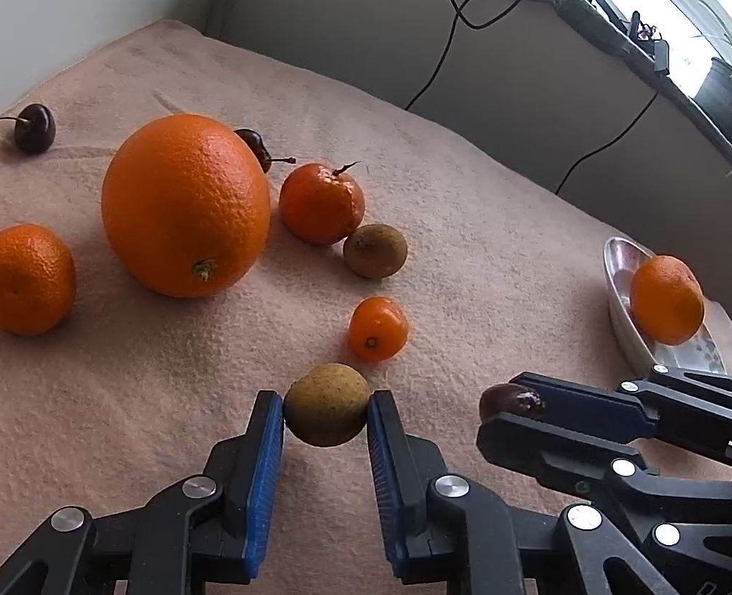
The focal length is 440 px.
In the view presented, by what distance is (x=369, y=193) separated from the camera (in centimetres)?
25.7

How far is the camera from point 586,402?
143mm

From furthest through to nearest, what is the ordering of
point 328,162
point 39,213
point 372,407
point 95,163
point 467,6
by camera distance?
point 467,6 → point 328,162 → point 95,163 → point 39,213 → point 372,407

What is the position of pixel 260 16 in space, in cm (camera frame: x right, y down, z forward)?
(-11.5, -32.4, 42.1)

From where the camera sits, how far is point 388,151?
0.299 metres

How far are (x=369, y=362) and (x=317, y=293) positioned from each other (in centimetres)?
3.9

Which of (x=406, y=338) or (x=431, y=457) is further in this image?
(x=406, y=338)

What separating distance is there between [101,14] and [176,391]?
262 mm

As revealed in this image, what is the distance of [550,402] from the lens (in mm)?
149

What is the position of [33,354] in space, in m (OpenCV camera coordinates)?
(-0.108, 0.019, 0.113)

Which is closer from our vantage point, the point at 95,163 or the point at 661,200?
the point at 95,163

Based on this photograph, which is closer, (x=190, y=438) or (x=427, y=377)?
(x=190, y=438)

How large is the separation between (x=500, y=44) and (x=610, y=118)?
17.9 centimetres

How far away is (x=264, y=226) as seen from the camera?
0.487 feet

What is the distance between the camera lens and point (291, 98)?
0.294 metres

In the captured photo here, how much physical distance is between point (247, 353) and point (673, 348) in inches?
14.12

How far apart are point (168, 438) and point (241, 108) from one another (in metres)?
0.219

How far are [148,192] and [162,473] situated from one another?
86 mm

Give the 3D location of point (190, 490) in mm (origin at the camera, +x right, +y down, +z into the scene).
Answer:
(-34, 38, 75)

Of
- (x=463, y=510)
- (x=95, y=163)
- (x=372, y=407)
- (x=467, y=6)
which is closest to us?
(x=463, y=510)

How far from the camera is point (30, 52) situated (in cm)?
15.8

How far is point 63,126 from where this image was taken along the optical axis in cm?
18.1

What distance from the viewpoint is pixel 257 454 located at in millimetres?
89
